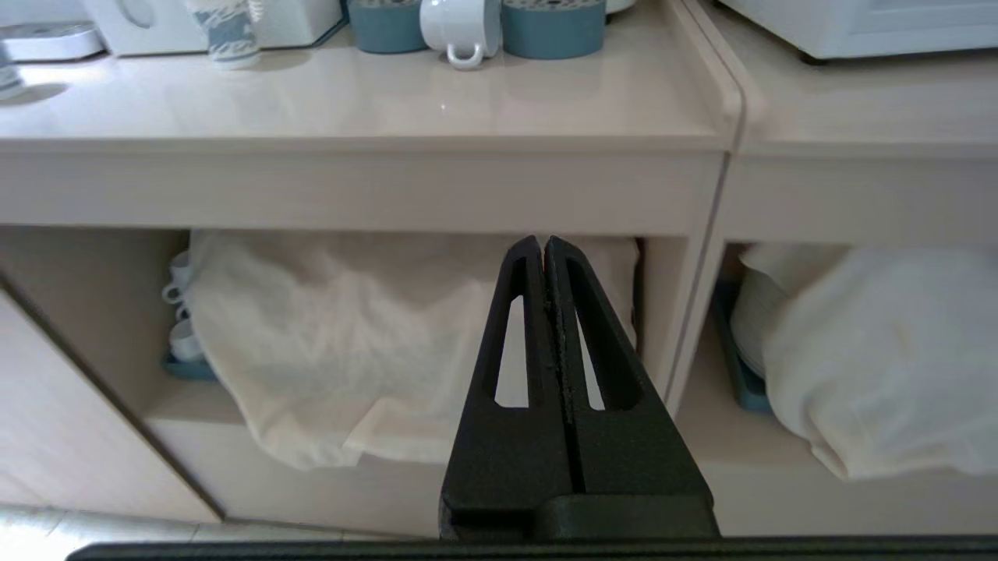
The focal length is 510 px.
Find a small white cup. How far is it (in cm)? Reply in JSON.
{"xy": [185, 347], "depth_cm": 84.7}
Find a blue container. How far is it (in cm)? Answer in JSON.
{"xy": [552, 28], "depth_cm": 53.3}
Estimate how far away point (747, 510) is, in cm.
79.3
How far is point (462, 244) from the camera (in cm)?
75.6
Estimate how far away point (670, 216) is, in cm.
45.5
